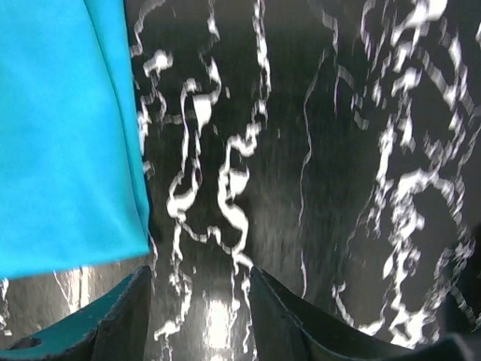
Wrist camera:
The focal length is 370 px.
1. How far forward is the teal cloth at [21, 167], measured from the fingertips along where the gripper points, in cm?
12.9 cm
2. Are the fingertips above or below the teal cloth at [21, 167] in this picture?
below
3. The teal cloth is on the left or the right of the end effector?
left
